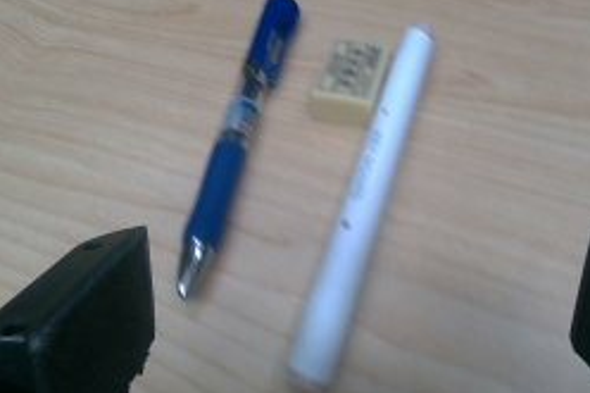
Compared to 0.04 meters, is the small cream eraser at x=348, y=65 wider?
no
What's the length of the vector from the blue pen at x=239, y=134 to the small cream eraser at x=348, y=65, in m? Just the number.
0.048
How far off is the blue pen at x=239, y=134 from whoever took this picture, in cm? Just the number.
17.3
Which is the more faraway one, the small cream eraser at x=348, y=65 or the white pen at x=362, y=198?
small cream eraser
